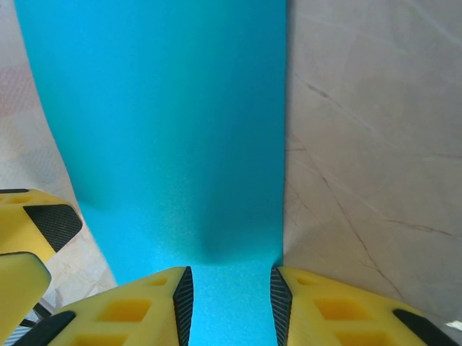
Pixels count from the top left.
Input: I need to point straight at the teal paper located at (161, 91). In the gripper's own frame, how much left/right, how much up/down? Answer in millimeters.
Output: 20 left / 58 up
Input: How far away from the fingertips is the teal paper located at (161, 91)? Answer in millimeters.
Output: 63
